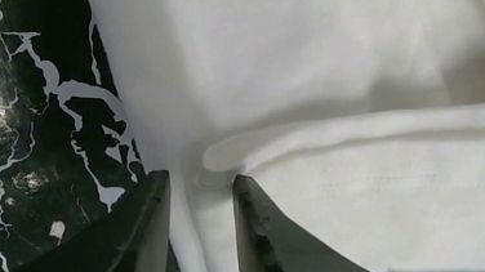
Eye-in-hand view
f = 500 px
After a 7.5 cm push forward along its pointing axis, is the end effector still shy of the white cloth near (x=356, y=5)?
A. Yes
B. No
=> B
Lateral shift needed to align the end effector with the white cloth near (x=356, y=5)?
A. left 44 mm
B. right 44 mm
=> B
